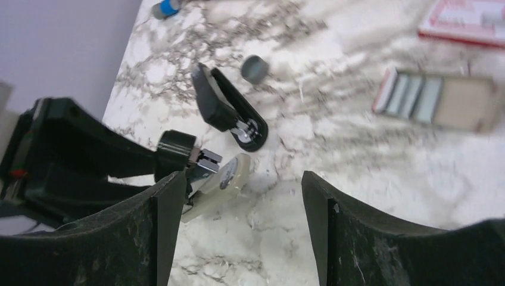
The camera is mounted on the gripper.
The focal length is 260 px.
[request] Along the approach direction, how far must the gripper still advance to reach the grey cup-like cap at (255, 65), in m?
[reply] 0.198
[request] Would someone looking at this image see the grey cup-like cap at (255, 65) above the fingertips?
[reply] yes
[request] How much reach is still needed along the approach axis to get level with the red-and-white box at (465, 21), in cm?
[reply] 11.2
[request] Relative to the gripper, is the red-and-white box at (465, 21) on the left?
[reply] no
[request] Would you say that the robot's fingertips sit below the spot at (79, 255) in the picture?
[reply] no
